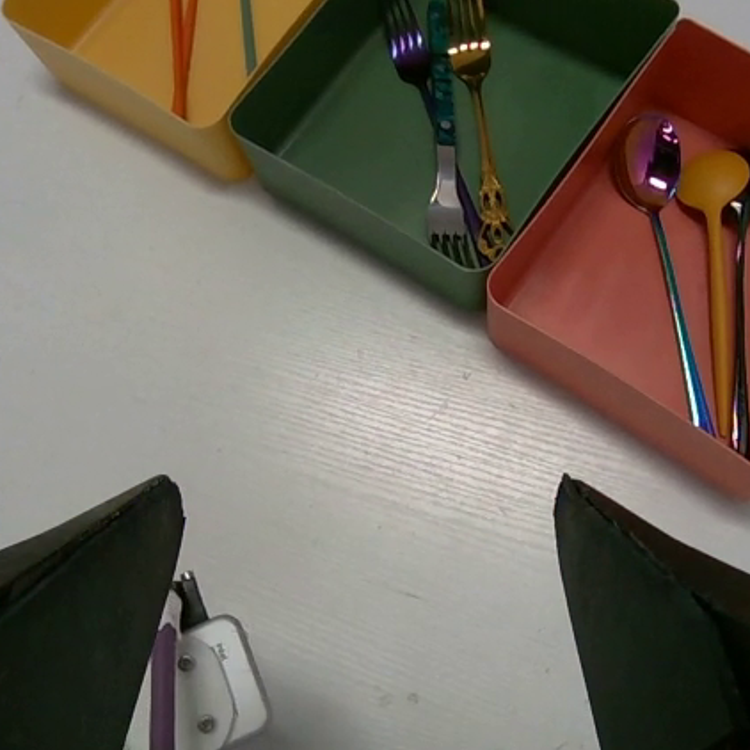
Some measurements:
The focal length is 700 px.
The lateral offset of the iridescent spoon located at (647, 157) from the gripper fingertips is 6 in to the right.
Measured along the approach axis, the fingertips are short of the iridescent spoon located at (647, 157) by 12 in.
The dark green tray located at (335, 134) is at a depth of 18 in.
